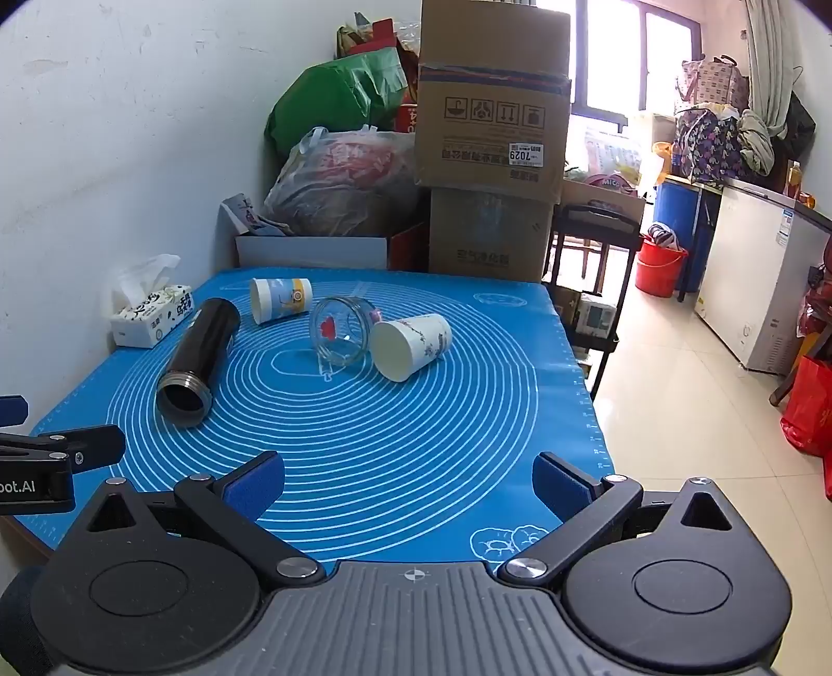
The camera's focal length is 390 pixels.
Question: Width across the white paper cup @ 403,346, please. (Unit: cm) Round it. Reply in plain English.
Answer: Edge to edge, the white paper cup @ 403,346 spans 6 cm.

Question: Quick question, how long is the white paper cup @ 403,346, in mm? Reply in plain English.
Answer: The maximum extent of the white paper cup @ 403,346 is roughly 95 mm.

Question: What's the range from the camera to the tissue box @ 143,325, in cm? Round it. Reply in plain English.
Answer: From where the picture was taken, the tissue box @ 143,325 is about 47 cm away.

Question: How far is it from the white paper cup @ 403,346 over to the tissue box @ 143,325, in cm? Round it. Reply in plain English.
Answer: Straight-line distance, the white paper cup @ 403,346 to the tissue box @ 143,325: 40 cm.

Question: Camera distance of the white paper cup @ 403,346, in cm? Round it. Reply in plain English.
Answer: The range from the camera to the white paper cup @ 403,346 is 41 cm.

